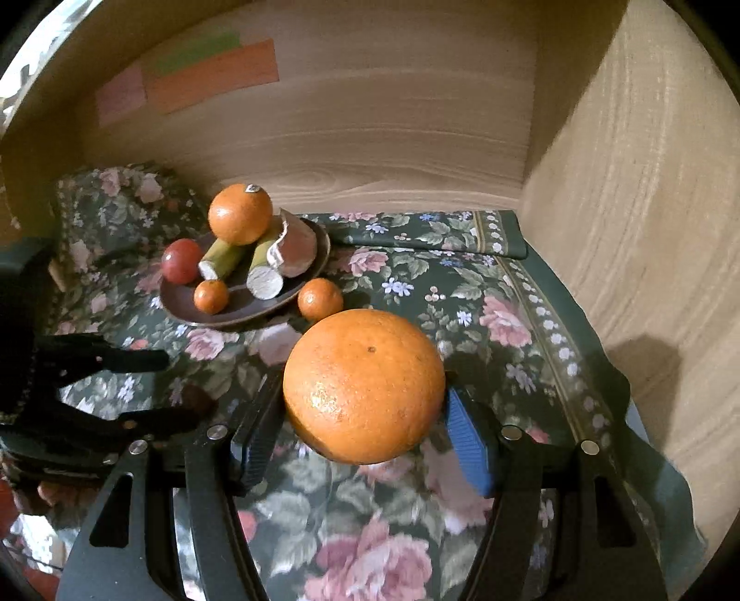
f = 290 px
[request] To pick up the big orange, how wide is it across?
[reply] approx. 0.058 meters
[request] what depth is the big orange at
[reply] approx. 0.087 meters
